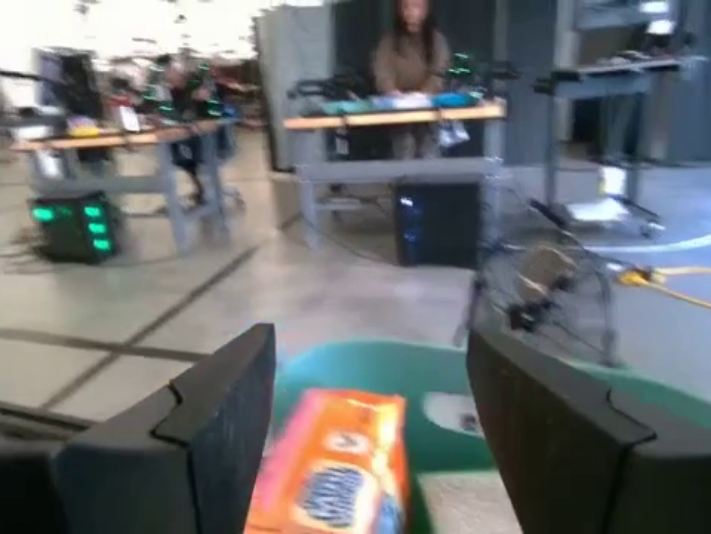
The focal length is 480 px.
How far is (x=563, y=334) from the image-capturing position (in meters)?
1.403

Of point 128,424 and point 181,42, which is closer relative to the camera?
point 128,424

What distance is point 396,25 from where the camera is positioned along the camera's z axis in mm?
2888

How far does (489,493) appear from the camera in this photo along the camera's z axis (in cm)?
19.4

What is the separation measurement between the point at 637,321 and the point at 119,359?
2.216m

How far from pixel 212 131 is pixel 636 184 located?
2951mm

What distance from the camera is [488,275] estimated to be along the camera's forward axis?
171.8 cm

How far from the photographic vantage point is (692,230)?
2915 mm

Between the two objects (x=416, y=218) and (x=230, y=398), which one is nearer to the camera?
(x=230, y=398)

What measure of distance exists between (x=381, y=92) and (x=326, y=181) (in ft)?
2.106

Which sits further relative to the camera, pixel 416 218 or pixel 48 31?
pixel 48 31

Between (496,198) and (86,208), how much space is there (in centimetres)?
261.8

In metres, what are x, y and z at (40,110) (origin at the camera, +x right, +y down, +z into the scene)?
(-2.267, -1.126, 3.318)

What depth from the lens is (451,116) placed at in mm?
2579

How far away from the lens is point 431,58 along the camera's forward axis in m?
2.886

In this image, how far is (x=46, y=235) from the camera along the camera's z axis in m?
3.231

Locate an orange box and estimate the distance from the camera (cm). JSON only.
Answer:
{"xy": [334, 460], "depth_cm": 14.9}

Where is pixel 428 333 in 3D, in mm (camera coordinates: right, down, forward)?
(312, 282, 2087)
